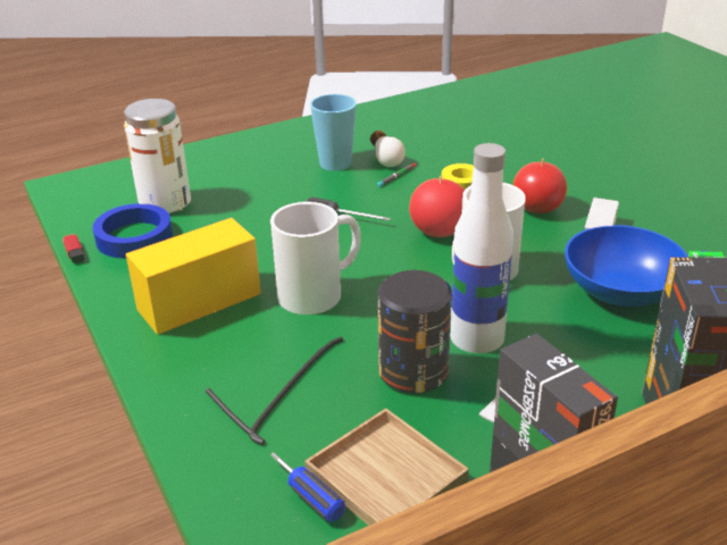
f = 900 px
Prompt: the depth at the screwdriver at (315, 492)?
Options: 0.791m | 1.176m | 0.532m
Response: 0.791m

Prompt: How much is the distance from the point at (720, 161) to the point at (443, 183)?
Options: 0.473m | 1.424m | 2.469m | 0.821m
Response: 0.473m

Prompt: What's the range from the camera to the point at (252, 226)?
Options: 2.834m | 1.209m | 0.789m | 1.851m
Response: 1.209m

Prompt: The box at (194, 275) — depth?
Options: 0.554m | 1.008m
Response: 1.008m

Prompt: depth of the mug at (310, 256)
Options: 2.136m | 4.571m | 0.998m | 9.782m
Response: 0.998m

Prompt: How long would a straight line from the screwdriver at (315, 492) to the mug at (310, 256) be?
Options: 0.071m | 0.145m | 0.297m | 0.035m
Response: 0.297m

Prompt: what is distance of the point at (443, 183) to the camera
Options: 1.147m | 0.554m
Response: 1.147m

